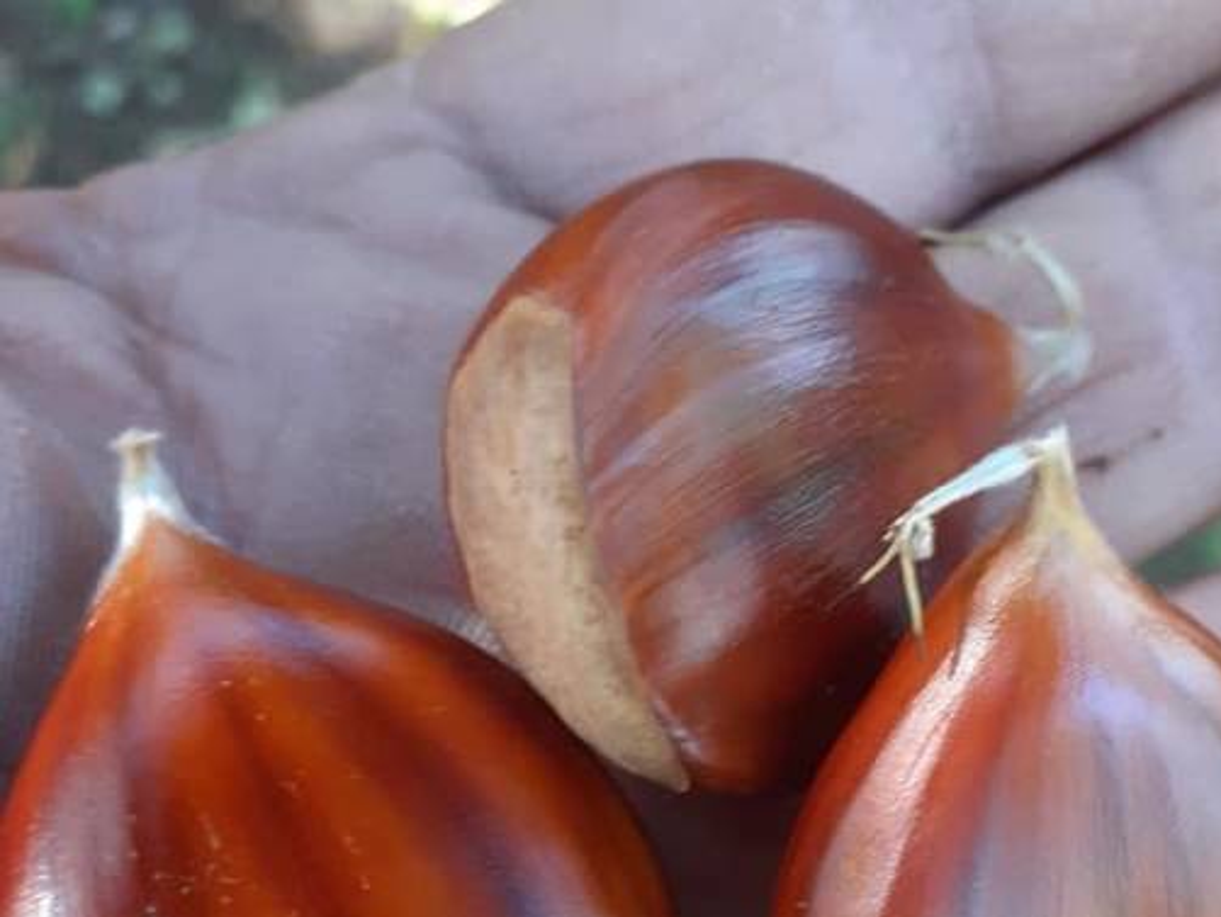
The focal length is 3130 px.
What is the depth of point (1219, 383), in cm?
18.5
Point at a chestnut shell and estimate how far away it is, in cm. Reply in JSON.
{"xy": [718, 458], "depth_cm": 14.9}
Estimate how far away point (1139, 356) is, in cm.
18.3
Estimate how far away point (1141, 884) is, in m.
0.14
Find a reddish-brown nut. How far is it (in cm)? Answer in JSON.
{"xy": [1066, 913], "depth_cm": 14.2}
